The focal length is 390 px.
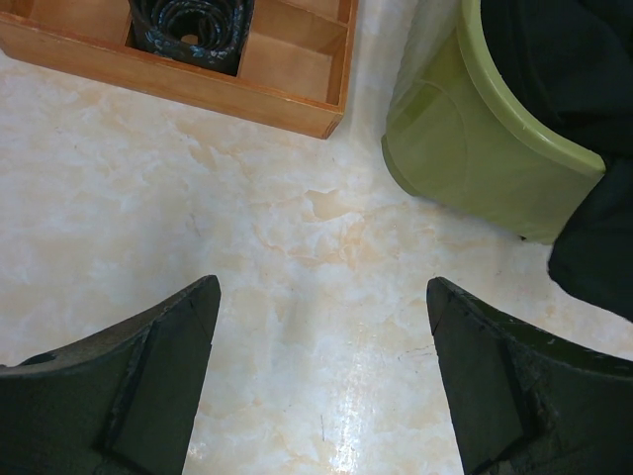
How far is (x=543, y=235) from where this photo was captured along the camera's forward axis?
0.356 metres

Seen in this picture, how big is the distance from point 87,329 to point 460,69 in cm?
30.6

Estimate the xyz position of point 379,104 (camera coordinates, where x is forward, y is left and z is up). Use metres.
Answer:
(0.387, -0.058, 0.134)

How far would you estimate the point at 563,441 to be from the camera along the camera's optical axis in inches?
2.60

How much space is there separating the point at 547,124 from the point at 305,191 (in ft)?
0.629

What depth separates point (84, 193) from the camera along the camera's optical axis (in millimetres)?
294

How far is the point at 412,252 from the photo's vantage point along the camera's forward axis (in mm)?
365

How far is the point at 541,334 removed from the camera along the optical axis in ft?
0.293

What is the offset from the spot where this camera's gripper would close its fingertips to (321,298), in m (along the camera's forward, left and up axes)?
(0.182, 0.001, -0.032)

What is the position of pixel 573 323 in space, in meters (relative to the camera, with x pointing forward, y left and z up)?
(0.404, -0.266, -0.090)

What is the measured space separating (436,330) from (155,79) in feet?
0.931

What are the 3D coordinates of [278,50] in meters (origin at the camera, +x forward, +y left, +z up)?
(0.362, 0.041, 0.176)

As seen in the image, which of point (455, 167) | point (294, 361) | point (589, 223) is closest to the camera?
point (589, 223)

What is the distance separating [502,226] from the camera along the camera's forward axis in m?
0.363

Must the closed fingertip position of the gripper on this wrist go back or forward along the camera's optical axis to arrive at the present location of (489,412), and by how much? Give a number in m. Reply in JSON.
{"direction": "back", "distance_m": 0.055}

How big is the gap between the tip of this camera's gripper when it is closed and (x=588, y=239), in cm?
16.9

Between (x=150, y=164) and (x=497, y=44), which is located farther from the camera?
(x=150, y=164)

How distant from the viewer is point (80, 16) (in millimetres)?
314

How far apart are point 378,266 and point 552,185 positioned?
6.01 inches

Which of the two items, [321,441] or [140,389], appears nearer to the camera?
[140,389]

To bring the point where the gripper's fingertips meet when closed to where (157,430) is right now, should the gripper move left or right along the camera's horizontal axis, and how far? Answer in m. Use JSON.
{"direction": "left", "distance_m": 0.042}

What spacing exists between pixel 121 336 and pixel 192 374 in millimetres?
37

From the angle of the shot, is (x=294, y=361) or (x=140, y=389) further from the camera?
(x=294, y=361)

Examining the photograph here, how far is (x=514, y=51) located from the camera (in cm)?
23.7

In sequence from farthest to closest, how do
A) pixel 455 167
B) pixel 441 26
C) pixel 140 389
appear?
pixel 455 167, pixel 441 26, pixel 140 389

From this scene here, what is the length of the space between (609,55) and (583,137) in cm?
5.2

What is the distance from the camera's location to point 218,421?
0.952ft
